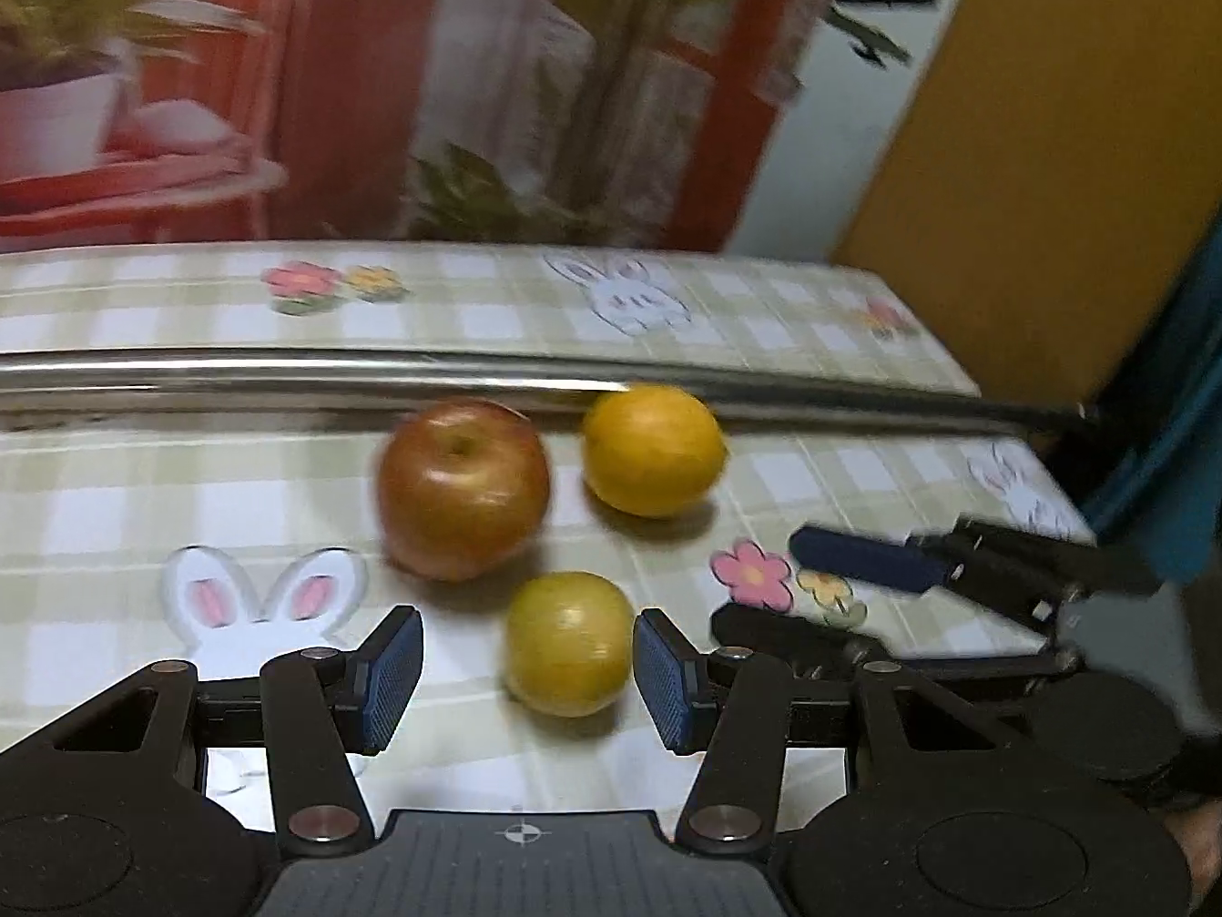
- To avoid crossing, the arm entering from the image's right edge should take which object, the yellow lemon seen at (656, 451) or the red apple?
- The yellow lemon.
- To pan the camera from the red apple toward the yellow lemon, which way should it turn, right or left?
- Right.
